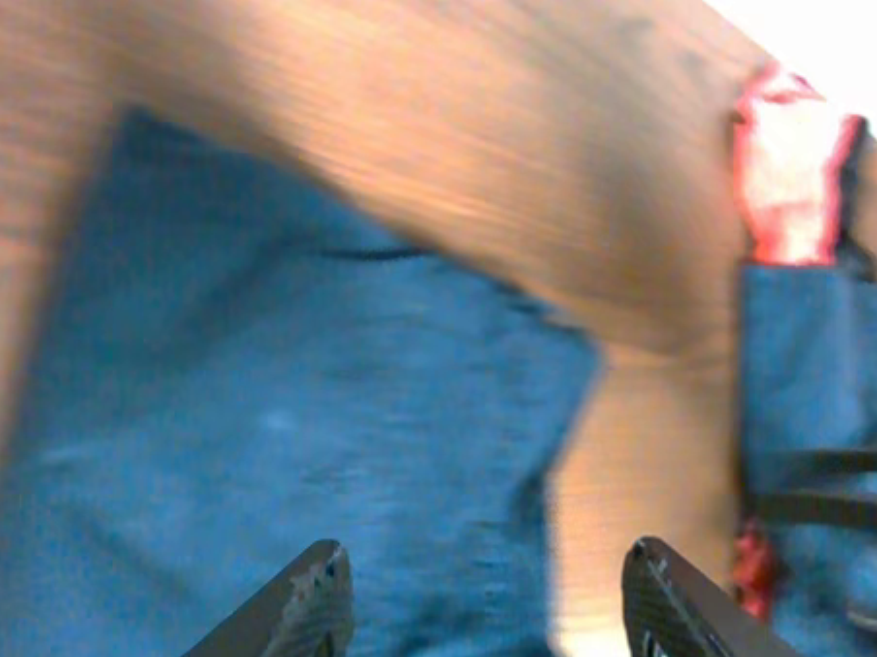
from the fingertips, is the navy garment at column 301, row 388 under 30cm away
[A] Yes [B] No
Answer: [A] Yes
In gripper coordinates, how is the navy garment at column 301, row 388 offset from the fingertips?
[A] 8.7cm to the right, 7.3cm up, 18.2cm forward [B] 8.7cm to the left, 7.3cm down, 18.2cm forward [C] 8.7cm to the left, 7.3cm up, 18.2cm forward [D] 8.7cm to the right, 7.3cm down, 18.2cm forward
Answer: [B] 8.7cm to the left, 7.3cm down, 18.2cm forward
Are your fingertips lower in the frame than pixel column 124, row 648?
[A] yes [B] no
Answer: [B] no
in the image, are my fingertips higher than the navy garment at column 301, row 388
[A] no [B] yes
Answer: [A] no
